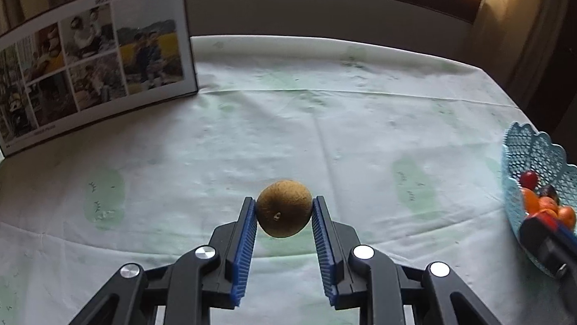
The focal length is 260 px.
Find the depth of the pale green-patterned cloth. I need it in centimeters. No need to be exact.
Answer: About 25 cm
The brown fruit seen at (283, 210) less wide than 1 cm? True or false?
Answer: False
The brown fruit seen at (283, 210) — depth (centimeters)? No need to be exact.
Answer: About 11 cm
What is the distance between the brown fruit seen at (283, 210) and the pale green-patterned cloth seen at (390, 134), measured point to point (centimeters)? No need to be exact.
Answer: About 19 cm
